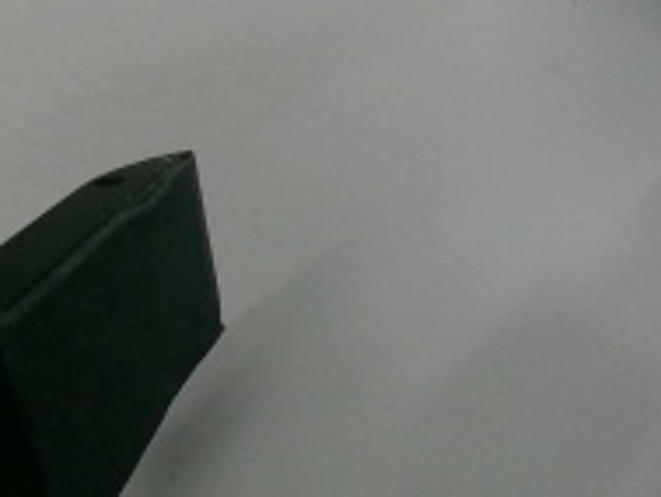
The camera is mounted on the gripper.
camera range to pixel (501, 54) (mm):
141
pixel (292, 411) depth from viewpoint (mm):
115
pixel (292, 411)–pixel (452, 253) distance (mm):
35
farther from camera (pixel (131, 327) vs pixel (613, 61)):
pixel (613, 61)
pixel (547, 267) distance from lens (mm):
122
pixel (274, 463) z-depth (mm):
112
pixel (452, 253) distance from lens (mm):
124
measured distance pixel (501, 54) to pixel (547, 267) (mm):
45
